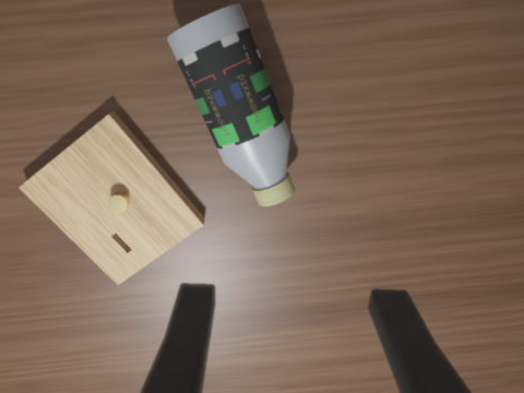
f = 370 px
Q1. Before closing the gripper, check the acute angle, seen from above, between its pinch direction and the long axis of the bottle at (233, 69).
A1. 66°.

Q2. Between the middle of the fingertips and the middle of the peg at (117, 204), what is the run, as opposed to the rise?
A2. 4.3 in.

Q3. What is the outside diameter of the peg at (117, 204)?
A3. 0.6 in.

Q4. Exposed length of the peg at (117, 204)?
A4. 0.3 in.

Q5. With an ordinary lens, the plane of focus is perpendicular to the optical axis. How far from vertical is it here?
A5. 69°.

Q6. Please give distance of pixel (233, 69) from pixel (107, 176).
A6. 5.1 in.

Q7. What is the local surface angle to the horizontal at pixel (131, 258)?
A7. 1°.

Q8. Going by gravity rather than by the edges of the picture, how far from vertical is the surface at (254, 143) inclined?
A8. 88°.

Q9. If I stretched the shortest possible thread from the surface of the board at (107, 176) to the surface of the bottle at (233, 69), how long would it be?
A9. 1.9 in.

